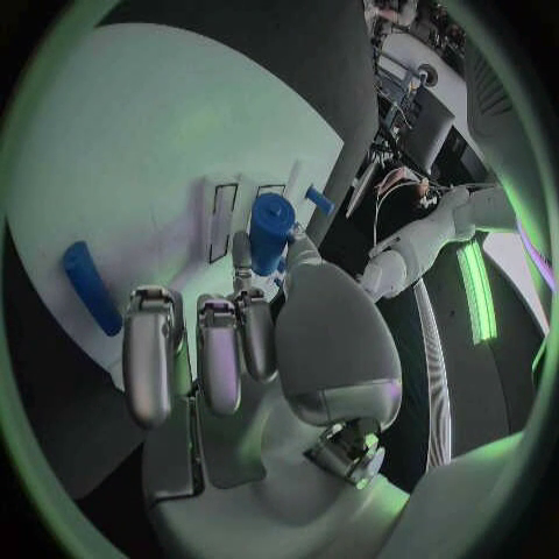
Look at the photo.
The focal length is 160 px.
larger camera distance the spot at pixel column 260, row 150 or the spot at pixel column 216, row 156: the spot at pixel column 260, row 150
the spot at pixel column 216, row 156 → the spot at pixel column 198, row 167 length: 13 mm
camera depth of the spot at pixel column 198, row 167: 78 mm
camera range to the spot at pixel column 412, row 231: 295 mm
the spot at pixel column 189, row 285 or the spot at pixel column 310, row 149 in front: the spot at pixel column 189, row 285
